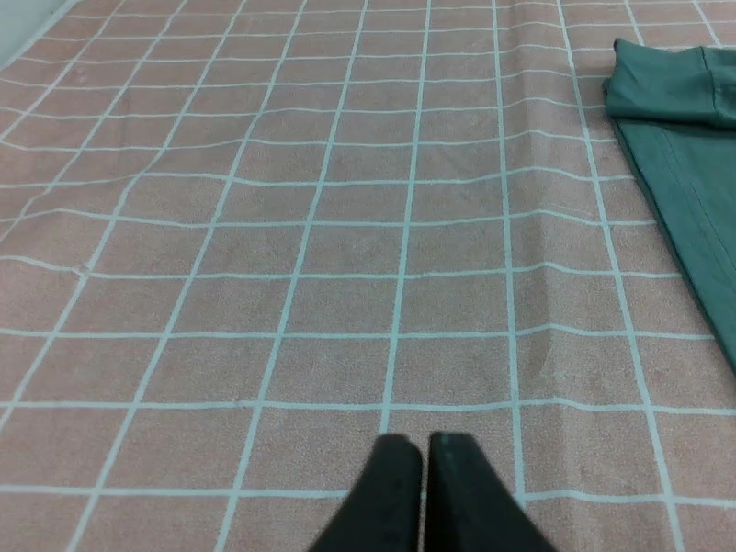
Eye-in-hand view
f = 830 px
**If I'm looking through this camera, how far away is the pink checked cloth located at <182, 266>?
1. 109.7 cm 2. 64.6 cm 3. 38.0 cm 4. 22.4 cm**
3

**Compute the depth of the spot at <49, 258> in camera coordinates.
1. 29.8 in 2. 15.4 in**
2

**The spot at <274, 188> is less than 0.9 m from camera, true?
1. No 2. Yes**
2

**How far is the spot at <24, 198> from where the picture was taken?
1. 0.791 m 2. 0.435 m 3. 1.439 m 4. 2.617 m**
2

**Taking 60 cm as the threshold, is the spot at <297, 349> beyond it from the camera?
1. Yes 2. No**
2

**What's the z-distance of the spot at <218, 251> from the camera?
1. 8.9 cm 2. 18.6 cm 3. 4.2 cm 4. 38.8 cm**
4

